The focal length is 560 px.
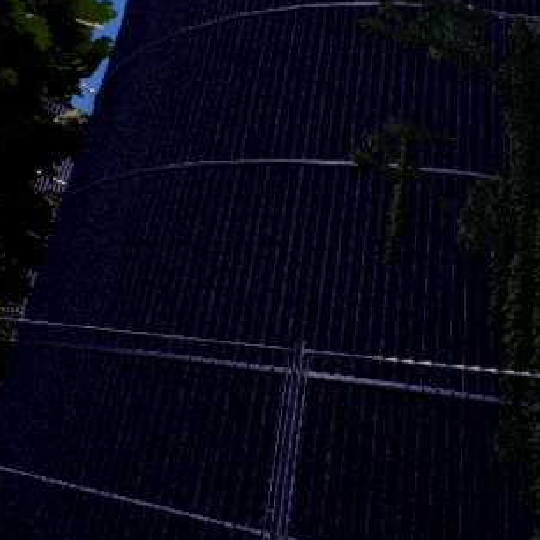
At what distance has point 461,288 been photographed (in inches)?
311

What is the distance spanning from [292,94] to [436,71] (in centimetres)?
244

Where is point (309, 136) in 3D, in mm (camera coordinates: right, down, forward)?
(638, -2143, 8859)

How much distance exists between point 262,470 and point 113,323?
343 centimetres

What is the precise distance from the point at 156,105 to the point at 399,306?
6.14 metres

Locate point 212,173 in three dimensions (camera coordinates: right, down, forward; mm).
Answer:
(-952, -1623, 9415)

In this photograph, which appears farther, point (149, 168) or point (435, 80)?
point (149, 168)

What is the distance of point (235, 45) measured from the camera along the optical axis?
9.98 m

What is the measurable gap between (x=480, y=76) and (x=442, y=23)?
1164 mm

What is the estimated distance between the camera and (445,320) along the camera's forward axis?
784 centimetres

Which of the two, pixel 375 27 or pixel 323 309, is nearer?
pixel 323 309

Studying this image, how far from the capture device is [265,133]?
917 cm

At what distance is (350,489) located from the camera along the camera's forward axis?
24.9ft

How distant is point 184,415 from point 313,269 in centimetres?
267

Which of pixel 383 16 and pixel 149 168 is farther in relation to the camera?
pixel 149 168

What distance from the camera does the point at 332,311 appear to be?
26.6 ft

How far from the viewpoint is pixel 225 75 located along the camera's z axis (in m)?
9.89

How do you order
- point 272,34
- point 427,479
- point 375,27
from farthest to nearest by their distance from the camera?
point 272,34 → point 375,27 → point 427,479

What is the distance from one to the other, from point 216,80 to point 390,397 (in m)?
6.12

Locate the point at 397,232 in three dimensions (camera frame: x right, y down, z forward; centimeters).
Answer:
(186, -56, 813)

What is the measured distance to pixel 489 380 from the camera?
7.65m

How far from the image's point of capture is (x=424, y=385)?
25.3 feet

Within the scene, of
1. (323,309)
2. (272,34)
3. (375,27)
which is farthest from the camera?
(272,34)
